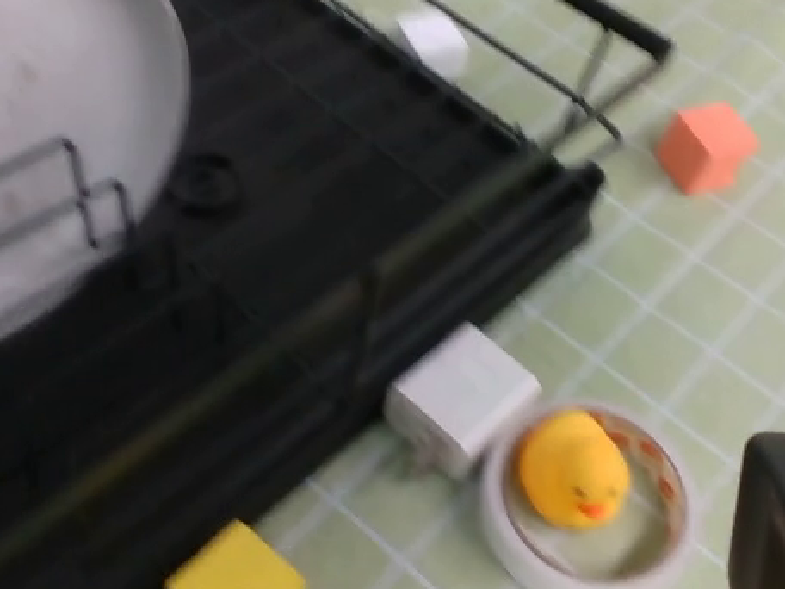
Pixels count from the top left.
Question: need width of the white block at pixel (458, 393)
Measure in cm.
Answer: 6.0 centimetres.

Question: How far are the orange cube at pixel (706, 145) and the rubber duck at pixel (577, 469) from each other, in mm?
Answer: 235 millimetres.

